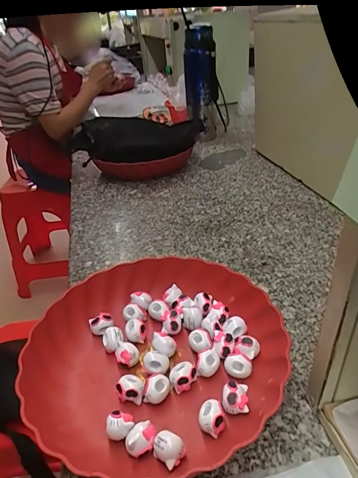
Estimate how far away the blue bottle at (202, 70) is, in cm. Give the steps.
Endpoints: (197, 25), (203, 106)
Actual size ≈ 19.7 cm
Apparent size = √((203 − 197)² + (106 − 25)²) = 81 px
Focal length ≈ 350 px
Depth = focal length × actual size / apparent size = 350 × 19.7 / 81 = 85.1 cm
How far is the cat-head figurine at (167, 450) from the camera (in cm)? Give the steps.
Endpoints: (155, 436), (180, 461)
Actual size ≈ 2.8 cm
Apparent size = √((180 − 155)² + (461 − 436)²) = 35 px
Depth = focal length × actual size / apparent size = 350 × 2.8 / 35 = 28.0 cm
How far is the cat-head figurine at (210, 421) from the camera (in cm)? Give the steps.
Endpoints: (211, 398), (215, 438)
Actual size ≈ 3.4 cm
Apparent size = √((215 − 211)² + (438 − 398)²) = 40 px
Depth = focal length × actual size / apparent size = 350 × 3.4 / 40 = 29.8 cm
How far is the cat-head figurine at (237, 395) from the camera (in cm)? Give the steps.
Endpoints: (233, 380), (233, 415)
Actual size ≈ 3.1 cm
Apparent size = 415 − 380 = 35 px
Depth = focal length × actual size / apparent size = 350 × 3.1 / 35 = 31.0 cm
